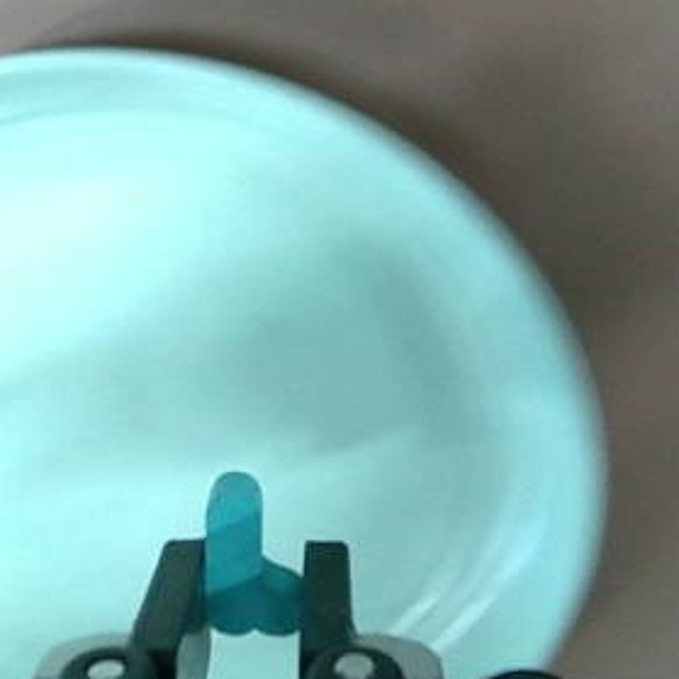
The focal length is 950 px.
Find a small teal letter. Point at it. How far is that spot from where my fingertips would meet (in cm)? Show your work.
Where the fingertips would meet: at (252, 596), depth ≈ 16.4 cm
Small teal letter: at (239, 556), depth ≈ 15.4 cm
Ahead = object depth - fingertip depth = 15.4 - 16.4 = -1.0 cm
Right of the fingertips ≈ -0.1 cm
Down from the fingertips ≈ -1.1 cm
Straight-line distance = √(ahead² + right² + down²) = √((-1.0)² + (-0.1)² + (-1.1)²) = 1.5 cm
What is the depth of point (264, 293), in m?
0.205
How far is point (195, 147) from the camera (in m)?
0.189
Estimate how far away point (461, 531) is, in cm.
21.8
